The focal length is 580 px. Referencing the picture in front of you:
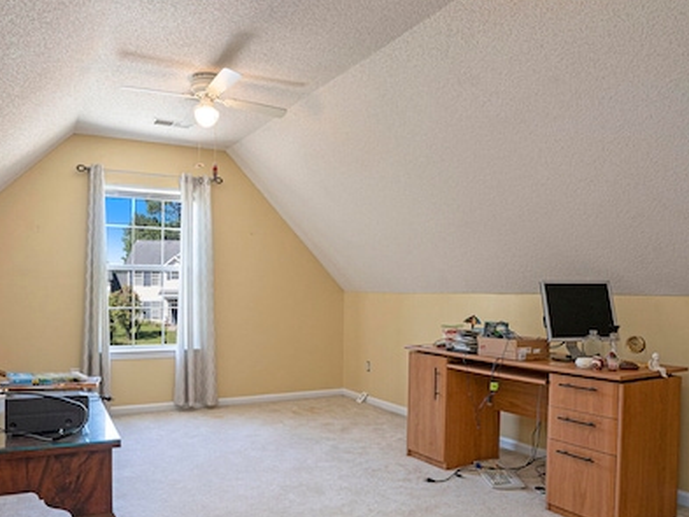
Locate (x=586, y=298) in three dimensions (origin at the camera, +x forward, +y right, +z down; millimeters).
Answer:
(3460, 1395, 241)

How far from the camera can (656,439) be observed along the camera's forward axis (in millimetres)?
3008

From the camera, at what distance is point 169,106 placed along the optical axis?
436cm

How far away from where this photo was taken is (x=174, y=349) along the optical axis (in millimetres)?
5449

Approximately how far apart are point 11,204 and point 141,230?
44.3 inches

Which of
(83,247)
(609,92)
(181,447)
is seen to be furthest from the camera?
(83,247)

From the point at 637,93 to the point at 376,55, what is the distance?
1.37m

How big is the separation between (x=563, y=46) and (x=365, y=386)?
402 cm

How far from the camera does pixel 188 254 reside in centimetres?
543

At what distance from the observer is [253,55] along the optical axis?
339cm

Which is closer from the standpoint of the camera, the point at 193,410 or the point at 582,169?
the point at 582,169

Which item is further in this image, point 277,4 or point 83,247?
point 83,247

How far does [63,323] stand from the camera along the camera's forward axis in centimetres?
495

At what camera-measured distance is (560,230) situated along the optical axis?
360cm

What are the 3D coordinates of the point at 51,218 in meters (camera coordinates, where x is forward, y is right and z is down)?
(4.97, -2.56, -0.35)

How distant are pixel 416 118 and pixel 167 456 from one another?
277 centimetres

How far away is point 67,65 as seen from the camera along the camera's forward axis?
297cm

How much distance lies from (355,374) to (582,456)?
3332 mm

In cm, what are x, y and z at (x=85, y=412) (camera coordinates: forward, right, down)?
(170, -79, 47)

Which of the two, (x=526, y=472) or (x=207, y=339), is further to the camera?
(x=207, y=339)

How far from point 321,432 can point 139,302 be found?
219 centimetres

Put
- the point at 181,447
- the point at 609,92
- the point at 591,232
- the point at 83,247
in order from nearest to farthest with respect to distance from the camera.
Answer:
the point at 609,92
the point at 591,232
the point at 181,447
the point at 83,247

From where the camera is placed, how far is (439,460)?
12.4ft
